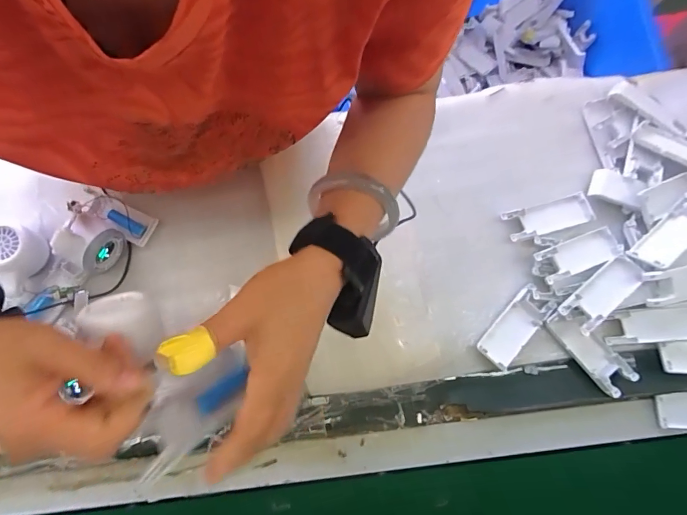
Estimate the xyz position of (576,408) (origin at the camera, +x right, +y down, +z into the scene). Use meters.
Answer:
(0.258, 0.170, 0.473)

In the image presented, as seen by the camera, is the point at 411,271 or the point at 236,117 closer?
the point at 236,117

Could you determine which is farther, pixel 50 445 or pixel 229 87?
pixel 229 87

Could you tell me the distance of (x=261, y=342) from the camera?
0.228 m

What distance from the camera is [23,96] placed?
0.203m

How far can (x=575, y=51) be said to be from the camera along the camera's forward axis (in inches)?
32.01

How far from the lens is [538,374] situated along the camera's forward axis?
18.84 inches

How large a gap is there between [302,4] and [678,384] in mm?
566

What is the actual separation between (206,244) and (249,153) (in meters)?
0.212

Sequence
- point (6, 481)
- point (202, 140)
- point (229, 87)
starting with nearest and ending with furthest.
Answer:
1. point (229, 87)
2. point (202, 140)
3. point (6, 481)

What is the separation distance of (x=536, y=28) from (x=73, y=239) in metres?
0.920

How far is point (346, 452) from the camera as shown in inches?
17.29

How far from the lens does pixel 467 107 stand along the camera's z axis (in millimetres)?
556

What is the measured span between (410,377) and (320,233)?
0.260 meters

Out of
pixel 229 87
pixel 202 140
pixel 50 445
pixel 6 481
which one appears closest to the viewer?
pixel 50 445

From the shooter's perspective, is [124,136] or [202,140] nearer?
[124,136]

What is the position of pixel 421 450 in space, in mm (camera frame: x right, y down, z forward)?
(85, 218, 454)

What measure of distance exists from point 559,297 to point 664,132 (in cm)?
25.2

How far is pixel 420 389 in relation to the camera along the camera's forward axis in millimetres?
465

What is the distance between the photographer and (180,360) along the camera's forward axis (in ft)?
0.650

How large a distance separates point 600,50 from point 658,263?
50.2 centimetres

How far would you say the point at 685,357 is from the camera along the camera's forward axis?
1.656ft

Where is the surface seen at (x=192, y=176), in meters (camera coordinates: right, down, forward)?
(-0.130, -0.069, 0.319)
